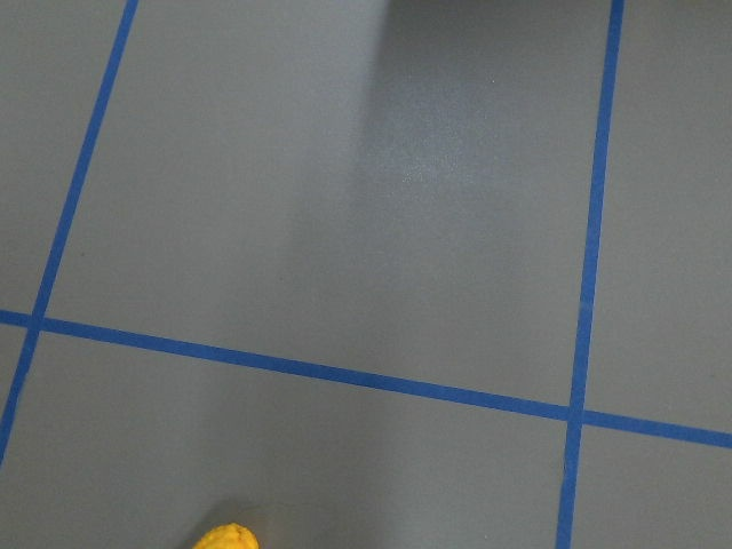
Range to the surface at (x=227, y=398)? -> It's 0.384 metres away.
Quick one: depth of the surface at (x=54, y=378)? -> Maybe 0.389 metres.
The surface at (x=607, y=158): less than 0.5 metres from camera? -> Yes
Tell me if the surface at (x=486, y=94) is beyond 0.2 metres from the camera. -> Yes
